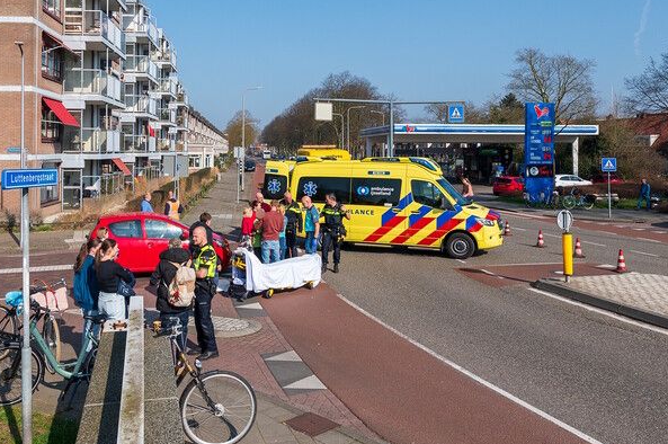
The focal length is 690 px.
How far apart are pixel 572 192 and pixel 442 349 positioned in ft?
107

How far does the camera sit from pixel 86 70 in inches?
1325

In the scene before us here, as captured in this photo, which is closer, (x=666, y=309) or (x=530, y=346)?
(x=530, y=346)

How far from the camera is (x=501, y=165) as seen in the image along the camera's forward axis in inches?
2641

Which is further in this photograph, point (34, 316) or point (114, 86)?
point (114, 86)

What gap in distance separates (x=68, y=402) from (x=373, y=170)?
40.5 ft

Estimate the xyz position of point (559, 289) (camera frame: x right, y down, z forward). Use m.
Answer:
(4.39, 1.31, 13.29)

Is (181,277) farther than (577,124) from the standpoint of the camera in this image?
No

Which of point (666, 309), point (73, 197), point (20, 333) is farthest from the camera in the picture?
point (73, 197)

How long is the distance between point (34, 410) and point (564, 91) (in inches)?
2451

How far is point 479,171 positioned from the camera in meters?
70.7

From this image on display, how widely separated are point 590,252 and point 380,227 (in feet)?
20.5

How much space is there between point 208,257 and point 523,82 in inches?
2342

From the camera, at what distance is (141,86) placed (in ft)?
187

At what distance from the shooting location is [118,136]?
125ft

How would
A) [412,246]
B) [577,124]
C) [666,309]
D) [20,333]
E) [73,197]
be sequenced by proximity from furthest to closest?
[577,124]
[73,197]
[412,246]
[666,309]
[20,333]

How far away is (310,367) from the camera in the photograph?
338 inches

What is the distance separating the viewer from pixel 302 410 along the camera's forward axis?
7.04m

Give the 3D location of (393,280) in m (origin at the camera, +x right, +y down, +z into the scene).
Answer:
(1.30, 1.26, 14.87)

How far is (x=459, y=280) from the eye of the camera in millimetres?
14887

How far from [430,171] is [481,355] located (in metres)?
9.63

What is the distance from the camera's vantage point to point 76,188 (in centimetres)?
3288

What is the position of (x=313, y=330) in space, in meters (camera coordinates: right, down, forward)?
(-0.31, 1.66, 10.48)
